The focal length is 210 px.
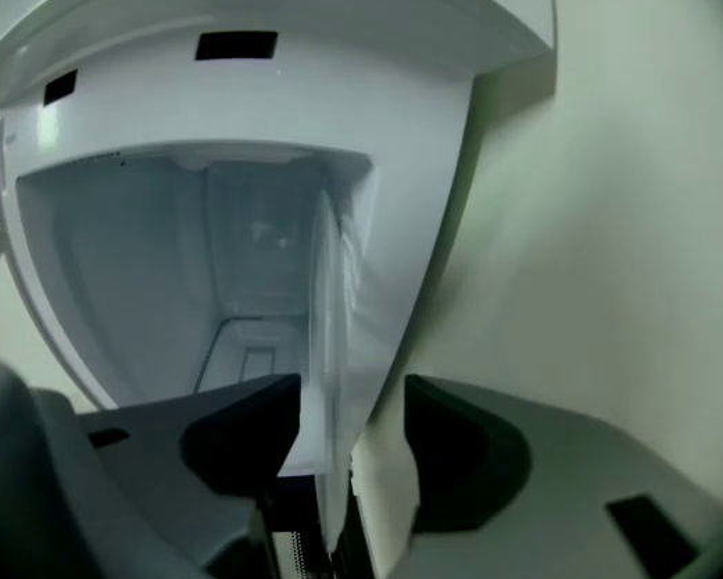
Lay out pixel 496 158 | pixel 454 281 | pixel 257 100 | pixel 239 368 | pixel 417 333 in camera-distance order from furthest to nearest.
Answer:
pixel 239 368 > pixel 417 333 > pixel 454 281 > pixel 496 158 > pixel 257 100

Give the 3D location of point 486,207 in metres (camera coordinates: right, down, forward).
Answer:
(0.051, -0.032, 0.075)

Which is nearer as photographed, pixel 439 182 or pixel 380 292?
pixel 439 182

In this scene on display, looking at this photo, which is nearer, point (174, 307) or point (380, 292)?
point (380, 292)

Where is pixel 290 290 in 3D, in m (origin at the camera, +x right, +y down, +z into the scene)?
(-0.136, 0.004, 0.390)

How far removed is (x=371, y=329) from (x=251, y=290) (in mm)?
338

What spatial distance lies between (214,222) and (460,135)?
34.6 cm

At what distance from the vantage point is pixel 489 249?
3.00 inches

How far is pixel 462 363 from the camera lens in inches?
3.64

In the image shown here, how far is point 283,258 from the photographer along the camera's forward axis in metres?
0.356

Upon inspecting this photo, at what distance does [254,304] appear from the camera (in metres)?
0.382

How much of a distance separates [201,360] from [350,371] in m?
0.278

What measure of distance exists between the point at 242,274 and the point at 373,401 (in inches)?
12.83

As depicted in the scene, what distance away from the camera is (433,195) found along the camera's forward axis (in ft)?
0.230

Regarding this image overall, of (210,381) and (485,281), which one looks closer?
(485,281)

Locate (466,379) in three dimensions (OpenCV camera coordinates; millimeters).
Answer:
(51, 44, 93)

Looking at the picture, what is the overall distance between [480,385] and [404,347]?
0.055 metres

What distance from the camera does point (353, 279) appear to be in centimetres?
10.2

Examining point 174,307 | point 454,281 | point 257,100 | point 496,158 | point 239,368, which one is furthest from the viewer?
point 239,368

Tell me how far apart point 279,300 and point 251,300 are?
5.5 cm

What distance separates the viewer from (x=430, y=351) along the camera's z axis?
0.112 m

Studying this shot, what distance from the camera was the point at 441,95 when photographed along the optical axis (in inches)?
2.00

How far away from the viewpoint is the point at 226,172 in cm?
24.8
